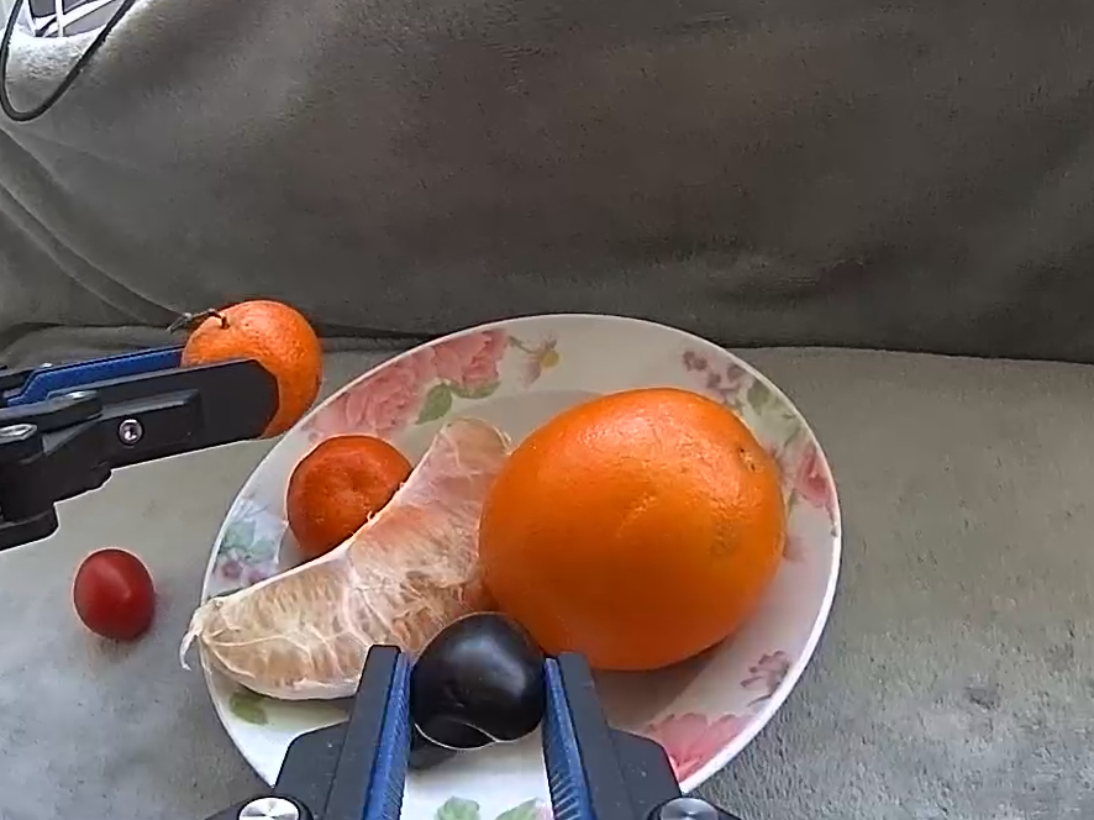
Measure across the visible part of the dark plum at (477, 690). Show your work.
Actual size ≈ 2.2 cm
Opposite edges: (477, 614), (477, 747)
Size in pixels = 747 - 614 = 133 px
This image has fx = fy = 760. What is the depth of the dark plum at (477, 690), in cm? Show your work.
Distance from the camera = focal length · actual size / size in pixels = 760 · 2.2 / 133 = 12.6 cm
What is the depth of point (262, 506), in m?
0.237
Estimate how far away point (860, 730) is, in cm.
16.2
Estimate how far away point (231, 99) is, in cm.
24.2
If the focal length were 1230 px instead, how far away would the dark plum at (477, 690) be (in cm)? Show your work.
Distance from the camera = focal length · actual size / size in pixels = 1230 · 2.2 / 133 = 20.3 cm
